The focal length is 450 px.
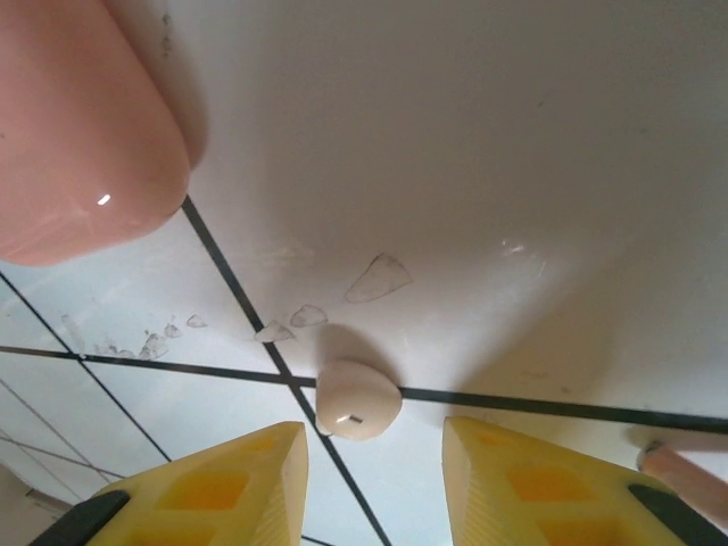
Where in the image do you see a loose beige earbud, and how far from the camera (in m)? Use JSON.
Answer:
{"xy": [356, 400], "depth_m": 0.091}

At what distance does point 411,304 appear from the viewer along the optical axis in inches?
3.12

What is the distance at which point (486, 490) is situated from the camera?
6.2cm

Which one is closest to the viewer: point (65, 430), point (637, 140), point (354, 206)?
point (637, 140)

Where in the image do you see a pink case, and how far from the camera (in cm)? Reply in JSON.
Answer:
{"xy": [80, 137], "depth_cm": 6.2}

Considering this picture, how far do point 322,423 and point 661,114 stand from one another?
8.0cm

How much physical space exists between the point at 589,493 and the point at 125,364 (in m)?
0.14

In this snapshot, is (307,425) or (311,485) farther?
(311,485)

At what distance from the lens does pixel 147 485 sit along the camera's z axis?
0.07 metres

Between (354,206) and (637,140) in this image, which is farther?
(354,206)

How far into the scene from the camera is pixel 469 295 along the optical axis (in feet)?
0.24

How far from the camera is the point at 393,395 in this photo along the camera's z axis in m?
0.09

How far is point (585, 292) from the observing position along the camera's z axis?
0.06m

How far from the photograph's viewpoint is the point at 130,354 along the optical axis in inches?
5.53

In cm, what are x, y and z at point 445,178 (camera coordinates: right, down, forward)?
(1.1, -1.4, 6.2)

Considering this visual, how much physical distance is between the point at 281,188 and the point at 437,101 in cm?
3.0

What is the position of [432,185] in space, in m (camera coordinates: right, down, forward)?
(0.010, -0.013, 0.063)

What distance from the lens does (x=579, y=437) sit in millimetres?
83

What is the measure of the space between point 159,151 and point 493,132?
0.159 feet
